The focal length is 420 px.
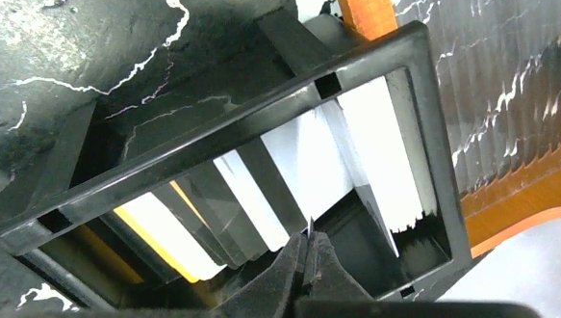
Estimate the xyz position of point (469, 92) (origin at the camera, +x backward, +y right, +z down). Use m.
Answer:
(-0.229, 0.107, -0.038)

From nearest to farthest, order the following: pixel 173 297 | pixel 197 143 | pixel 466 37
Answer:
pixel 197 143 → pixel 466 37 → pixel 173 297

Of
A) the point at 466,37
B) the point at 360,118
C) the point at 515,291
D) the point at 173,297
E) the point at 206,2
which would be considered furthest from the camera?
the point at 515,291

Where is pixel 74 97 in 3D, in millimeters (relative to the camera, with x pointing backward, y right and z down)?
(-190, -86, -25)

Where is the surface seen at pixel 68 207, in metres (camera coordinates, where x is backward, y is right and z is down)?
(-0.125, -0.060, 0.014)

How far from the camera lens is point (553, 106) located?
0.247 meters

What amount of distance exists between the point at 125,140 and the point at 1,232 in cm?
5.2

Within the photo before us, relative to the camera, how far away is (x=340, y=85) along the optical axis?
12.6cm

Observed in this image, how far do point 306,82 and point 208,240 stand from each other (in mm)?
119

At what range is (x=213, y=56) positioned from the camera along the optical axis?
0.632 feet

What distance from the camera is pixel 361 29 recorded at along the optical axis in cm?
17.8

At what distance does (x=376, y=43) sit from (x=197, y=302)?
169mm

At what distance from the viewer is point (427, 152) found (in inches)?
6.03

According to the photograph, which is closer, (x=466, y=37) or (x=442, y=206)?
(x=442, y=206)

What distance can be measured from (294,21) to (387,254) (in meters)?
0.116

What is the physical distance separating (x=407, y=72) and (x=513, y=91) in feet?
0.470

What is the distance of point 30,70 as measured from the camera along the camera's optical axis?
181mm

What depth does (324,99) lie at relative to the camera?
12.6 cm

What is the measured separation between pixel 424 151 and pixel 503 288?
24.7cm

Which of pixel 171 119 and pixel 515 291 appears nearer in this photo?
pixel 171 119

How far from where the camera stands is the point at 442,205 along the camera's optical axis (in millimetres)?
170

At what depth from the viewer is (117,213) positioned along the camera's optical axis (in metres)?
0.197

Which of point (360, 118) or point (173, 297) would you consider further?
point (173, 297)
